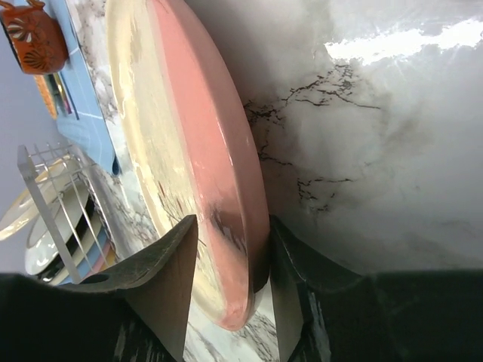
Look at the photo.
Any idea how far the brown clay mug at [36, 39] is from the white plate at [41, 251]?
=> 37.9 cm
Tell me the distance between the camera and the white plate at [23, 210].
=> 51.8 cm
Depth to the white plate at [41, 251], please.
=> 54.9 cm
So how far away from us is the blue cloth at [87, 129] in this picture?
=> 50.4 cm
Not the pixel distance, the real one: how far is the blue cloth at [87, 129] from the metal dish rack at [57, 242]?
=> 20.2 cm
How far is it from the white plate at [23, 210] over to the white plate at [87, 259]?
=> 14.0 cm
